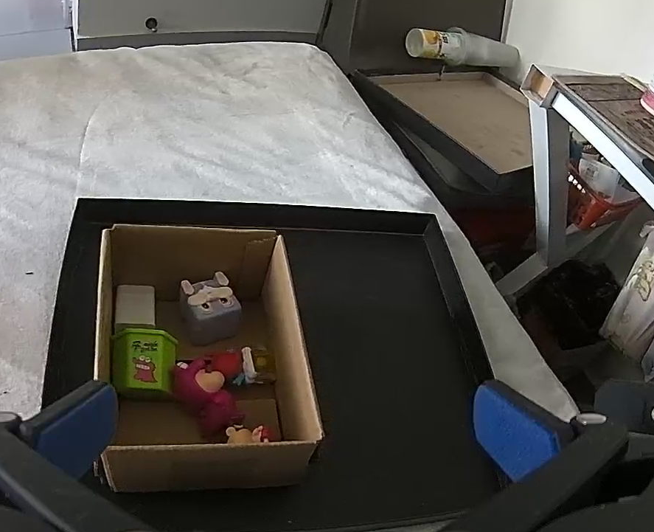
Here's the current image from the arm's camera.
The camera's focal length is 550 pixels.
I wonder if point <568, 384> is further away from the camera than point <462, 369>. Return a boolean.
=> True
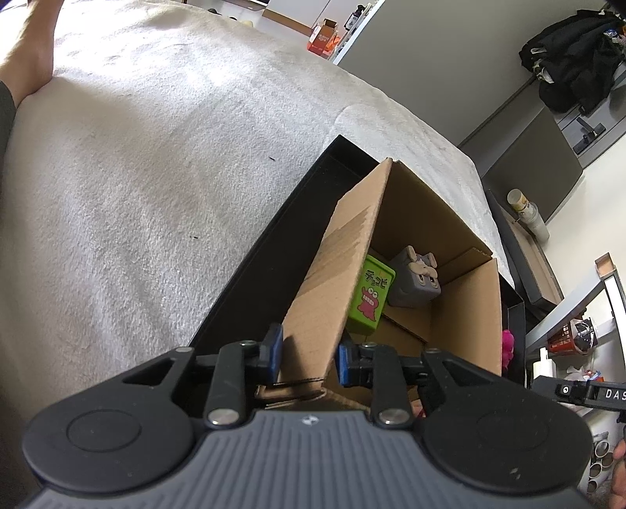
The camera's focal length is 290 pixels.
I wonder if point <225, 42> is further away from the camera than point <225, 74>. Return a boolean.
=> True
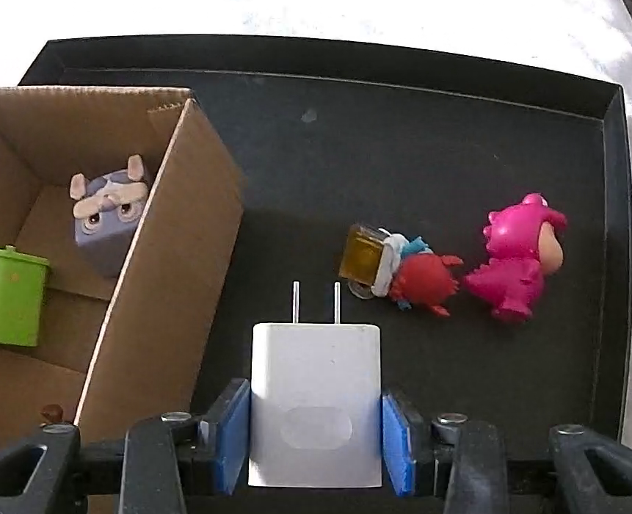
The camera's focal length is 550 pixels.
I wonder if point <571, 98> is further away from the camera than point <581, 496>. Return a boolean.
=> True
